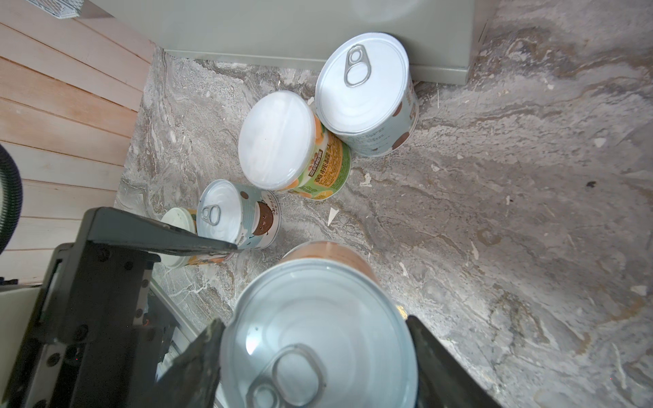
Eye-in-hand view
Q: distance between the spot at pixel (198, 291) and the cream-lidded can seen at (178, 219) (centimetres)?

Straight line: 13.7 cm.

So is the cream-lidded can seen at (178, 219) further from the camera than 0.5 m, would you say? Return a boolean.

False

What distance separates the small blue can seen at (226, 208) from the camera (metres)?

0.239 m, roughly.

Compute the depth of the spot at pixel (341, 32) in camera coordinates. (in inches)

Its depth is about 7.5 in.

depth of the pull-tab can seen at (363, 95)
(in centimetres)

Roughly 17.3 cm from the viewpoint.

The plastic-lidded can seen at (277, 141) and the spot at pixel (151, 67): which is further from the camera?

The spot at pixel (151, 67) is further away.

